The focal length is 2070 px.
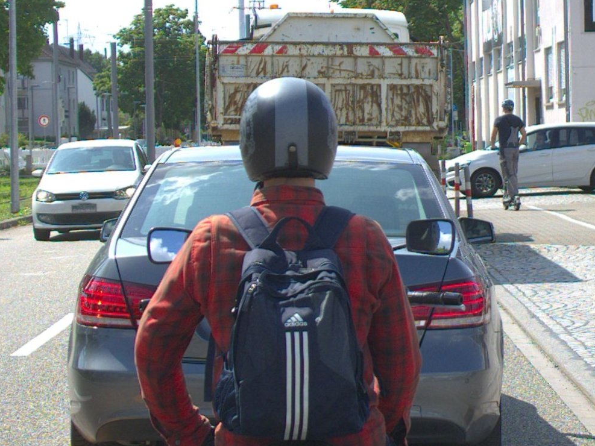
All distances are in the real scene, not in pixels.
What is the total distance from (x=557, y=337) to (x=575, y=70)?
37.8 metres

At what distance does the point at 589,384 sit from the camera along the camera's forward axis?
41.7 ft

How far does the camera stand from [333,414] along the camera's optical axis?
457 centimetres

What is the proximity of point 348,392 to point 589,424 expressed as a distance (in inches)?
260

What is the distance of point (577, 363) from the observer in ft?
44.8

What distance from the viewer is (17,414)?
11.4 meters

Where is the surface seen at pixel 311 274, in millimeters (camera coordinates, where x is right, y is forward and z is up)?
(33, 4827, -119)

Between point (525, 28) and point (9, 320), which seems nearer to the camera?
point (9, 320)

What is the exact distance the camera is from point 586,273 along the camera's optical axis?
69.6ft

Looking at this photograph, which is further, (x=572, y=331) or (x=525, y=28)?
(x=525, y=28)

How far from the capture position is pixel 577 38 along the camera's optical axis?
5174 cm

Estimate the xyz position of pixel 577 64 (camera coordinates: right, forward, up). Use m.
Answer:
(7.13, 52.36, 4.01)

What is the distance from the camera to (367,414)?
463 centimetres

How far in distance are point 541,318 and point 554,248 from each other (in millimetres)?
8532

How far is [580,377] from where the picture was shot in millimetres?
13112

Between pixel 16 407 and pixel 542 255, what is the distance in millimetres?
13441

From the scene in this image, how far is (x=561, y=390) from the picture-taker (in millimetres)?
12450

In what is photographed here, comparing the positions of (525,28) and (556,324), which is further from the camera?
(525,28)

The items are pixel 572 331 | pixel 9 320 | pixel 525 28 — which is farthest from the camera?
pixel 525 28

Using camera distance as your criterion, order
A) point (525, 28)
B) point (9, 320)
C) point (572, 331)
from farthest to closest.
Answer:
point (525, 28), point (9, 320), point (572, 331)

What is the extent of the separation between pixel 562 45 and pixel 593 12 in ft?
20.8

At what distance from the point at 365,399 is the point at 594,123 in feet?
139

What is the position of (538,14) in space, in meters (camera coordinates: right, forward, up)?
(7.42, 63.40, 6.38)
